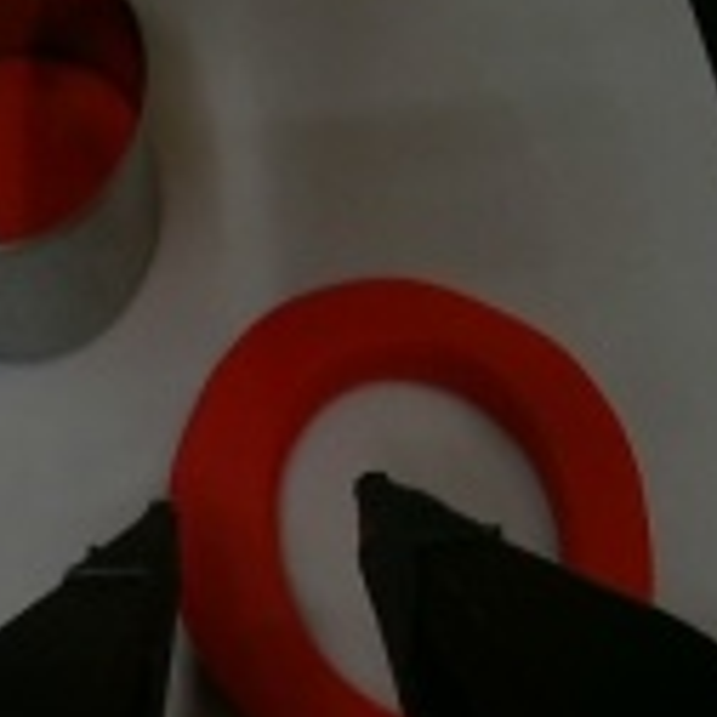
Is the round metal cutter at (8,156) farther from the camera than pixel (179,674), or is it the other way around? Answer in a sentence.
The round metal cutter at (8,156) is further away.
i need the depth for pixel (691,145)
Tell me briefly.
Maybe 222 millimetres.
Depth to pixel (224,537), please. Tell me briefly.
167 millimetres.
